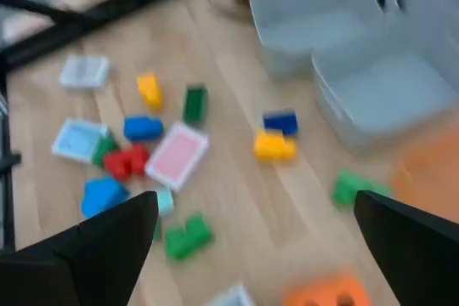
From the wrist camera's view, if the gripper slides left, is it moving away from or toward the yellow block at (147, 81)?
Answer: toward
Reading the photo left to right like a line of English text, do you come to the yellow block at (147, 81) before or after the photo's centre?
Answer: before
